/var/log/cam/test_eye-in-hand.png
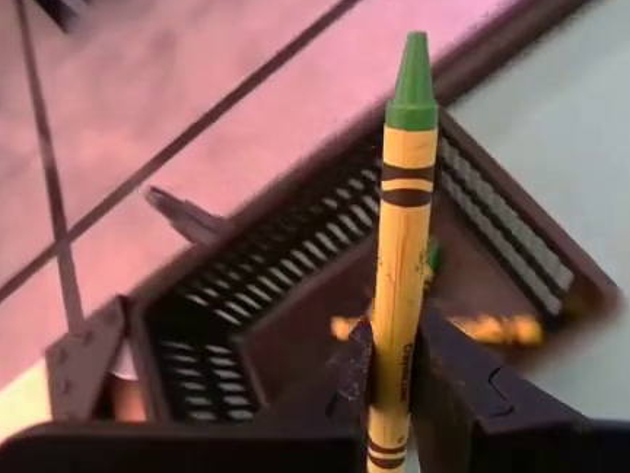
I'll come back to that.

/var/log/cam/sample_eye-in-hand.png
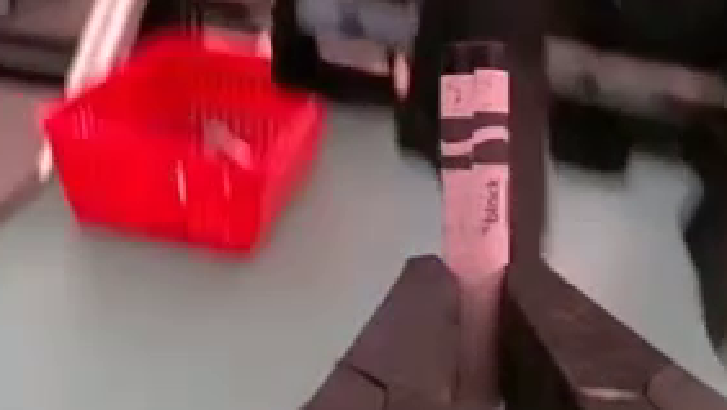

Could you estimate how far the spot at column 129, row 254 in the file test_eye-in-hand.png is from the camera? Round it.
about 59 in
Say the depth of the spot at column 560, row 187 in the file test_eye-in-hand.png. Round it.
about 8 in
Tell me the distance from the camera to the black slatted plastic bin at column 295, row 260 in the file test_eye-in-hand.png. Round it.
about 9 in
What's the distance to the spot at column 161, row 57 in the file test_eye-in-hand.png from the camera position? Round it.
about 74 in
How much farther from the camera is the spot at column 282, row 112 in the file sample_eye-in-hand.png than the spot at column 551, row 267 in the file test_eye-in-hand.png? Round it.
13 in
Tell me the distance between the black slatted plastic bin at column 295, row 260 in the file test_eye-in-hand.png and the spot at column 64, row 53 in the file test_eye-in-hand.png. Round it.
about 99 in
